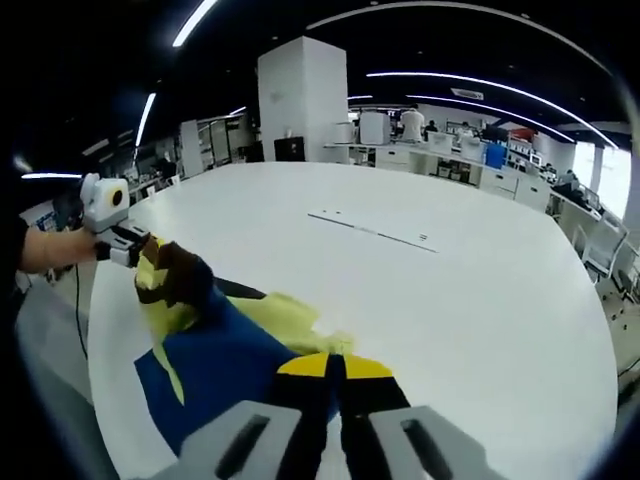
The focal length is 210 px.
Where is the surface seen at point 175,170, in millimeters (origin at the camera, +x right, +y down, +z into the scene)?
(-3470, -1923, 3497)

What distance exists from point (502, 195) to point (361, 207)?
1867 mm

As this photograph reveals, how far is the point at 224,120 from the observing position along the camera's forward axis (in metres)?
4.97

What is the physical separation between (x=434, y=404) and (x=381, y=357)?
0.07m

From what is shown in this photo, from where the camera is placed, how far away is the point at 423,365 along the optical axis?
0.559 ft

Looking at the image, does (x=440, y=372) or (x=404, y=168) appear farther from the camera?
(x=404, y=168)

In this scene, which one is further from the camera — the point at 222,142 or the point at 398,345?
the point at 222,142

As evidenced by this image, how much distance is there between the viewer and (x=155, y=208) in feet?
2.51

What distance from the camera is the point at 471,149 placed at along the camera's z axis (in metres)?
1.57

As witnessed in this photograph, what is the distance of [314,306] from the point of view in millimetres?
247

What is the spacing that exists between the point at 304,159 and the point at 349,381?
2833mm

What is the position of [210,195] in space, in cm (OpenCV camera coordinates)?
(-50.5, -25.6, 76.0)

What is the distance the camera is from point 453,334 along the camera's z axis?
7.66 inches

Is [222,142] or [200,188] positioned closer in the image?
[200,188]

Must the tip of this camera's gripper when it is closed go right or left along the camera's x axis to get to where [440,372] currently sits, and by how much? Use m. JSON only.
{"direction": "right", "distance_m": 0.095}

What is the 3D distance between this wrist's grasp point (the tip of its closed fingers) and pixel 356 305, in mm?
120

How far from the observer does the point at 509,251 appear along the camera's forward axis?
0.32 meters

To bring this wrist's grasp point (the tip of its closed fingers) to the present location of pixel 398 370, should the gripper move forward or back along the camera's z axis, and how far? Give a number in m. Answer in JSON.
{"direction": "forward", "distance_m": 0.043}

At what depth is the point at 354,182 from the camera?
0.72 metres

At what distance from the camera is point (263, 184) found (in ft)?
2.58

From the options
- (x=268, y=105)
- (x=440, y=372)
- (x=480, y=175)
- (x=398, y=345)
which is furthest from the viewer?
(x=268, y=105)

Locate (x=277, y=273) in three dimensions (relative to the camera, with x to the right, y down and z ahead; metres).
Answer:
(-0.078, 0.026, 0.305)

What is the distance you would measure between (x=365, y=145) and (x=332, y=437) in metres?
2.50

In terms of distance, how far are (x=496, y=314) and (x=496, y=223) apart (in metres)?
0.35

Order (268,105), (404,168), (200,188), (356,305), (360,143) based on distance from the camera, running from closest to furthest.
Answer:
(356,305), (200,188), (404,168), (360,143), (268,105)

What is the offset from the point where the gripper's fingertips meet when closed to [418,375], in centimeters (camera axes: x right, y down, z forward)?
(7.1, 5.7, 3.5)

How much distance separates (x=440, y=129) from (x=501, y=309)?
6.63 metres
